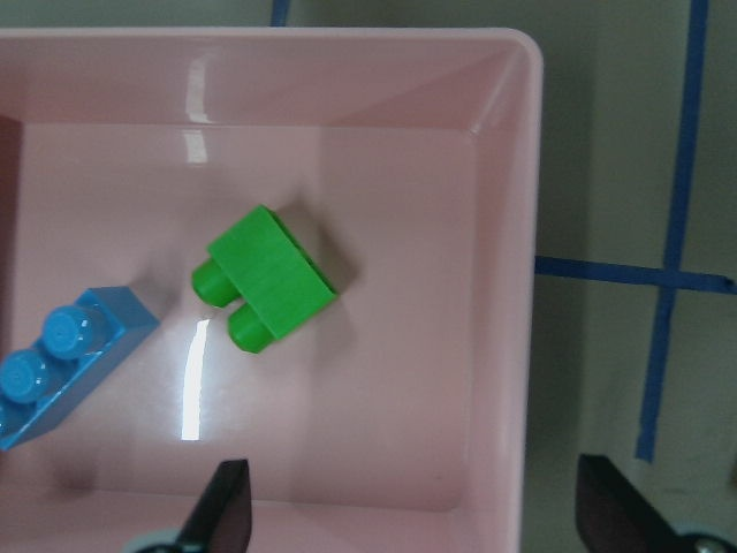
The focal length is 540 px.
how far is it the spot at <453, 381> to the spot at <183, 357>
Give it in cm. They're about 15.8cm apart.
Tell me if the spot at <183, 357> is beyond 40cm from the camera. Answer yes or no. no
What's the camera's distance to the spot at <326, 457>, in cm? The spot at <326, 457> sits about 31.0cm away.
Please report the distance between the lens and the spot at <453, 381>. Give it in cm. Its depth is about 30.6cm.
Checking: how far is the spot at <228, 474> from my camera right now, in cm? It's roughly 13.5cm from the lens.
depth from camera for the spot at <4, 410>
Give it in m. The spot at <4, 410> sits about 0.265m away.
